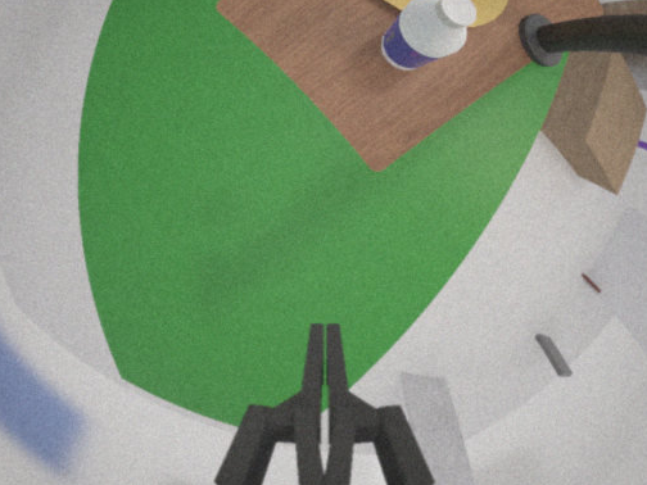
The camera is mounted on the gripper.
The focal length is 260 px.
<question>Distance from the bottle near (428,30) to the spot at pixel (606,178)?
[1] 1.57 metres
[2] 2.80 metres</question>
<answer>1</answer>
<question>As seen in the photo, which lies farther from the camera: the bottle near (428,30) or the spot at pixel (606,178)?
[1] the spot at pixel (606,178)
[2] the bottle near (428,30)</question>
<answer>1</answer>
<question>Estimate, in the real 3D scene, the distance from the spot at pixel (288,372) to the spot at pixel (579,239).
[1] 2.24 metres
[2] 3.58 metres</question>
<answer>1</answer>
